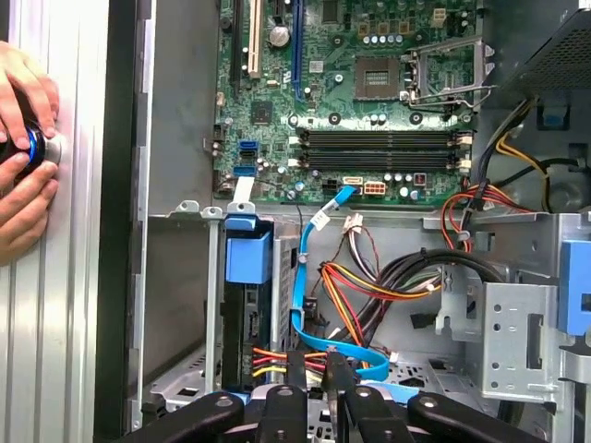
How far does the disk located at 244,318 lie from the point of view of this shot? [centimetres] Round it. It's 22 centimetres away.
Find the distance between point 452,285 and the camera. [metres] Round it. Roughly 0.29 metres.
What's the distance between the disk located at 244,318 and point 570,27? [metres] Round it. Close to 0.25 metres.
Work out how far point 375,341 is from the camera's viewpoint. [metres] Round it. Depth: 0.36 metres.
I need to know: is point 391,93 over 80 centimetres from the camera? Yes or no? no
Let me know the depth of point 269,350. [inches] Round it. Maybe 9 inches.
